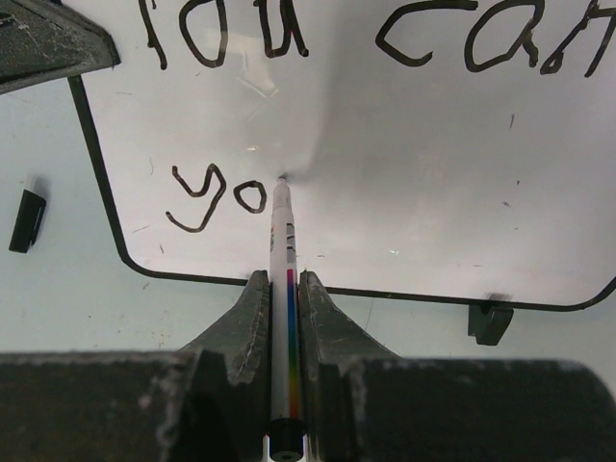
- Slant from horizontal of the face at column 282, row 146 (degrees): 49
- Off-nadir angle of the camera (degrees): 7
